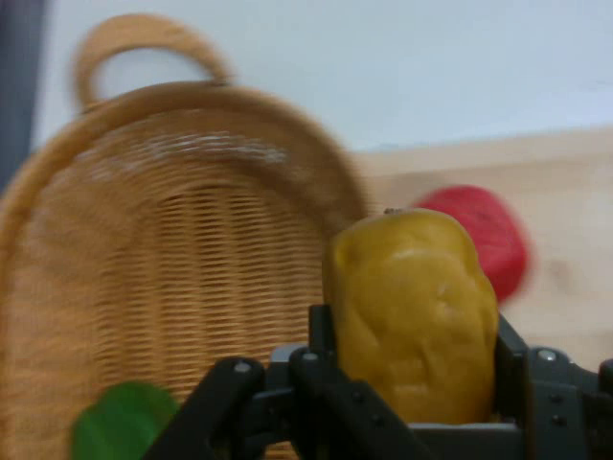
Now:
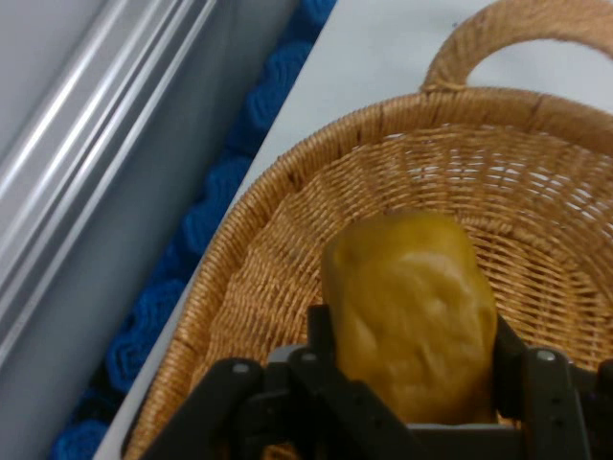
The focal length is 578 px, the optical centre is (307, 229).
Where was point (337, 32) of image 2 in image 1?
[47, 94]
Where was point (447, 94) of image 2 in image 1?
[96, 113]
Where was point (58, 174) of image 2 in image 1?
out of view
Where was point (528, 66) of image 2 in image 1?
[189, 63]
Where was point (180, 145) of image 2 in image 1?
hidden
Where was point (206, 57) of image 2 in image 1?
out of view
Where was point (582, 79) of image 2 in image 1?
[228, 57]
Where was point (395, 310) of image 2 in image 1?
moved
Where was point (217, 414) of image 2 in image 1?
on the gripper
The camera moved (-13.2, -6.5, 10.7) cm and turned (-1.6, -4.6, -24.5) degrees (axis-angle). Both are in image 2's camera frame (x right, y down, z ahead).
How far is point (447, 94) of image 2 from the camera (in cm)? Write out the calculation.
Match in image 1: (96, 113)
Lens distortion: small
Without the rotation = (96, 113) rotated by (1.6, 4.6, 24.5) degrees = (213, 33)
Disparity in x = 213 − 447 = -234 px
Pixels from centre = 213 − 307 = -94 px
Depth = (focal length × move right − pixels from centre × move ahead) / disparity = (578 × (-13.2) − (-94) × 10.7) / (-234) = (-7629.6 − (-1005.8)) / (-234) = -6623.8 / (-234) = 28.3 cm
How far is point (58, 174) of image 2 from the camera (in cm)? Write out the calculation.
Match in image 1: out of view, so can't triangulate
Depth ≈ 46.1 cm
